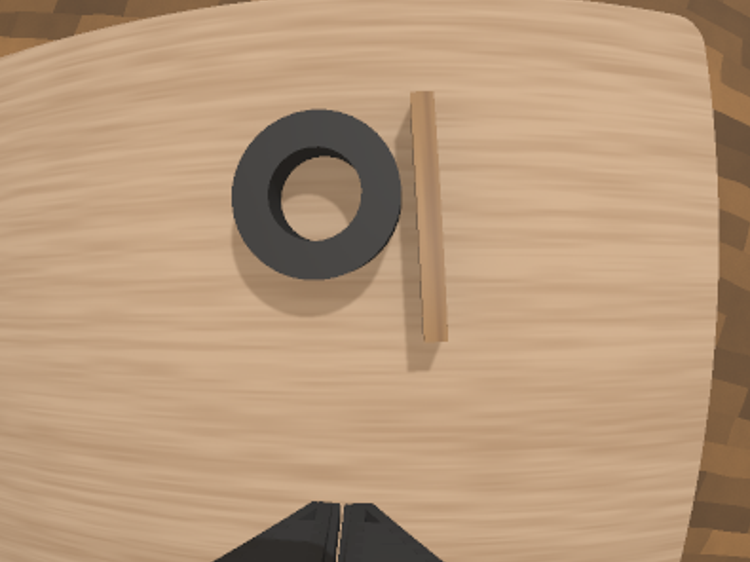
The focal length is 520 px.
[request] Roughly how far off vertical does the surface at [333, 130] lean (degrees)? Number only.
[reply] 90
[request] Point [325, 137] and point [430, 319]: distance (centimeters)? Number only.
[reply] 7.1
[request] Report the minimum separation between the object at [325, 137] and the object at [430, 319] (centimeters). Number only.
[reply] 0.5
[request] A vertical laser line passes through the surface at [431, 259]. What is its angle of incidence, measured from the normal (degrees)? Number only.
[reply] 0
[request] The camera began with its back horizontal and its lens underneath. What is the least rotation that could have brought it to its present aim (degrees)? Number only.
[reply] 5
